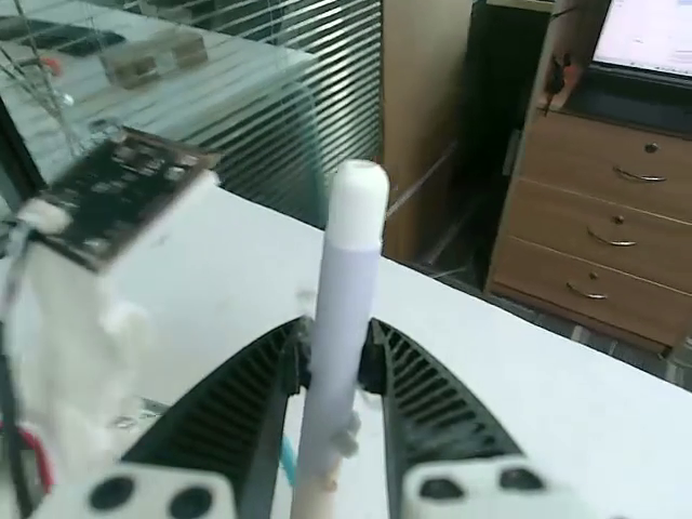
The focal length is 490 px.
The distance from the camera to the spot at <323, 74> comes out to 39.5 inches.
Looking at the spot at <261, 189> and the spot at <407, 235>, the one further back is the spot at <407, 235>.
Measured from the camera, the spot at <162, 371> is 18.4 inches away.
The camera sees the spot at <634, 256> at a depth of 47.2 inches.
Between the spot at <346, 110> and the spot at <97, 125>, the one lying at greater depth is the spot at <346, 110>.
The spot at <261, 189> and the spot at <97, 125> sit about 13.3 inches from each other.
